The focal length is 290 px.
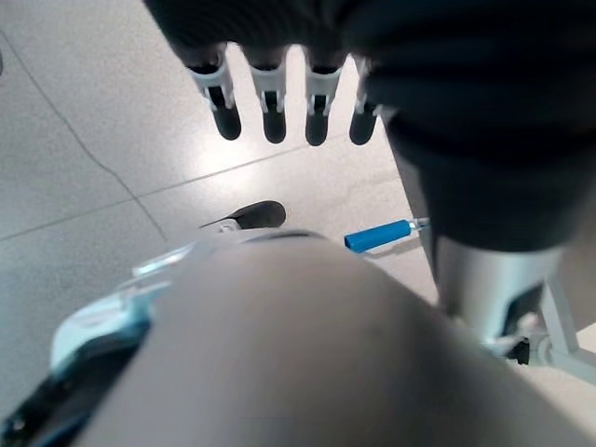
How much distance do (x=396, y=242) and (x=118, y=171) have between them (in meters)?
0.607

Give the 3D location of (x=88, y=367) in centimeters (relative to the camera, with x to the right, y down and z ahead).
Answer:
(-6.6, 3.9, 9.0)

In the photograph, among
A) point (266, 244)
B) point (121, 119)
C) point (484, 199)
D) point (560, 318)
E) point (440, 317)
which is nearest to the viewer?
point (484, 199)

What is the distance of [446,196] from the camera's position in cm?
7.0

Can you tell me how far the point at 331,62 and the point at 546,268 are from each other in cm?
10.7

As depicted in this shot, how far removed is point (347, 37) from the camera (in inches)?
2.59

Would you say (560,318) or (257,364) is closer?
(257,364)

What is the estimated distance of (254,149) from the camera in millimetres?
625

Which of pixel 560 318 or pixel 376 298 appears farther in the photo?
pixel 560 318

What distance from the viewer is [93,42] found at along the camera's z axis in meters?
0.587

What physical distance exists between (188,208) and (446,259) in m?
0.591

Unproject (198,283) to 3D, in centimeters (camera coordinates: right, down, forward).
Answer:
(-4.1, 1.7, 11.5)

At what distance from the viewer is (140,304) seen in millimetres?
111

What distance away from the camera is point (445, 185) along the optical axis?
6.9cm

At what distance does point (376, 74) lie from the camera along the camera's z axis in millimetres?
68

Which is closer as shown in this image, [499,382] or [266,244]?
[499,382]

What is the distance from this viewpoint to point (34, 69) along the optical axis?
56.8 cm

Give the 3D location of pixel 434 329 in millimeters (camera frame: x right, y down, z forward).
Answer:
(43, 29, 94)

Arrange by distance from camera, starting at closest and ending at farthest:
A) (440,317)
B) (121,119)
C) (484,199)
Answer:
(484,199), (440,317), (121,119)

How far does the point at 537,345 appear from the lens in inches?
22.05

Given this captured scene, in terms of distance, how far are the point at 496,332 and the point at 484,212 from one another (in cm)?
4.2

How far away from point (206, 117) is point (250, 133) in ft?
0.315
